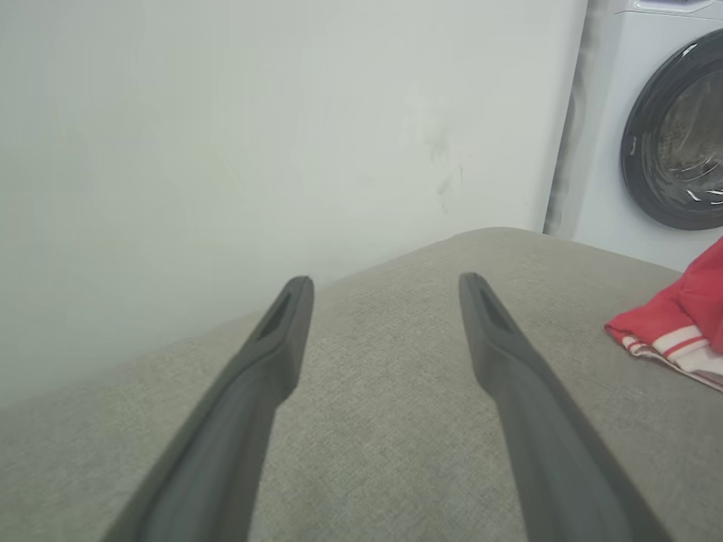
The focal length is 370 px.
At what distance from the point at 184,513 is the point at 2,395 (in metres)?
0.488

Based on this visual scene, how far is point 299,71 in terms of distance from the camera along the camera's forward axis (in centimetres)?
48.2

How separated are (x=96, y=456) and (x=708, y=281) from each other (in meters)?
0.455

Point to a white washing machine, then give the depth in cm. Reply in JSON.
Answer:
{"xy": [721, 128], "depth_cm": 71.1}

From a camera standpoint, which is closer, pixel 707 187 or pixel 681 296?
pixel 681 296

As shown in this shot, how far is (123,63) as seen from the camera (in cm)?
37.2

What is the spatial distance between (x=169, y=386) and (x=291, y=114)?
1.213ft

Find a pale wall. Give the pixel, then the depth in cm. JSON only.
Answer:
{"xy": [224, 135], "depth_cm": 45.3}

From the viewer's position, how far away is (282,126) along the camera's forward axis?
0.494 meters

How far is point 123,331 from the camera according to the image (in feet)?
1.486

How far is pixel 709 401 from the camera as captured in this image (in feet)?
0.737

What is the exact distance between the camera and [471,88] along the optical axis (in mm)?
684

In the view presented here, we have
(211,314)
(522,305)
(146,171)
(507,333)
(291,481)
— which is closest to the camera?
(507,333)

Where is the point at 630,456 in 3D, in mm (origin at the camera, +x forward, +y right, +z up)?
(189, 149, -104)

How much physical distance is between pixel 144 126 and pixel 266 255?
8.31 inches

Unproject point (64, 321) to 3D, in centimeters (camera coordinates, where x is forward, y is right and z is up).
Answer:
(41.3, -31.1, -5.3)

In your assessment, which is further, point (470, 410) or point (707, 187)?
point (707, 187)

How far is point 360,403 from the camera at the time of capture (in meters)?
0.235

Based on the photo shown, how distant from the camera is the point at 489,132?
29.67 inches
